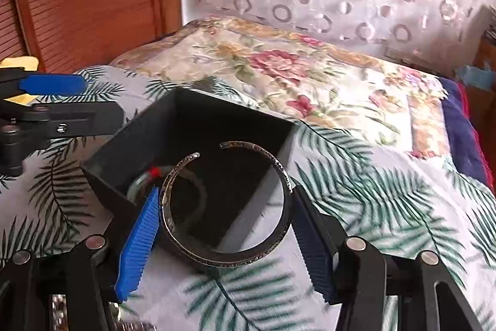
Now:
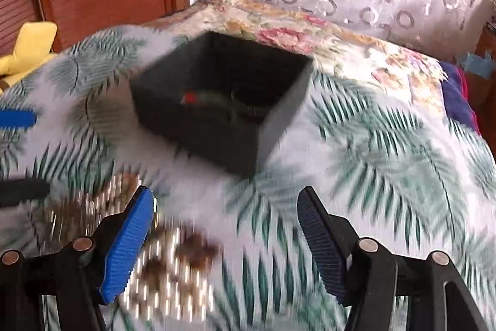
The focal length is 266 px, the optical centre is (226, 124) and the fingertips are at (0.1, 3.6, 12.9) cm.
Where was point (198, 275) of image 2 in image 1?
out of view
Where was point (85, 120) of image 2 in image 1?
[49, 189]
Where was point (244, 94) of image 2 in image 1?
[217, 168]
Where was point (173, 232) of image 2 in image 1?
out of view
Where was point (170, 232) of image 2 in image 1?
out of view
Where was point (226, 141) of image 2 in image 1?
[190, 239]
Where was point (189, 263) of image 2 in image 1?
out of view
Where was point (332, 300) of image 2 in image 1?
out of view
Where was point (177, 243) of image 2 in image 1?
out of view
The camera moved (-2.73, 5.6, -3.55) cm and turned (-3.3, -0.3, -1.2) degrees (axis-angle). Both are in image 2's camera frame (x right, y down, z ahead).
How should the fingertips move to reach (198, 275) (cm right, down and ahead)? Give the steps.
Match in image 1: out of view, so can't triangulate
Depth by eye: about 14.3 cm
Right of the camera: about -1.7 cm
Down from the camera: about 9.2 cm
Offset = (right, down, depth) - fingertips = (-1.7, 9.2, 14.3) - (0.1, 3.6, 12.9) = (-1.8, 5.6, 1.4) cm
If I closed now, would that point be between the fingertips? no
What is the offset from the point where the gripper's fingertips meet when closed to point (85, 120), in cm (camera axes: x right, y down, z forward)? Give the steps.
Match in image 1: (49, 189)
Lens distortion: too large to triangulate
Depth by eye: about 26.5 cm
Right of the camera: about -15.5 cm
Down from the camera: about -0.4 cm
Offset = (right, down, depth) - fingertips = (-15.5, -0.4, 26.5) - (0.1, 3.6, 12.9) = (-15.6, -4.0, 13.6) cm
If I closed now, would that point be between the fingertips? no
